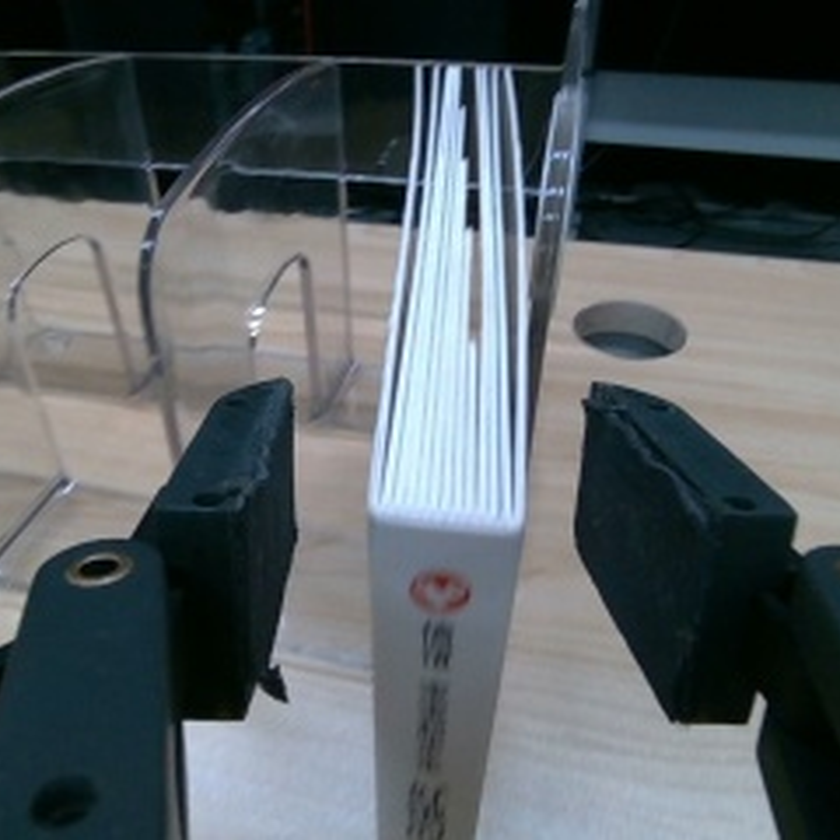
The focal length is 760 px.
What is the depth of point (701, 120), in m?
1.560
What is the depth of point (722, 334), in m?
0.339
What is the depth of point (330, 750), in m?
0.196
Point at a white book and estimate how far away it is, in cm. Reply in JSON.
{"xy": [446, 491], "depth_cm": 7.8}
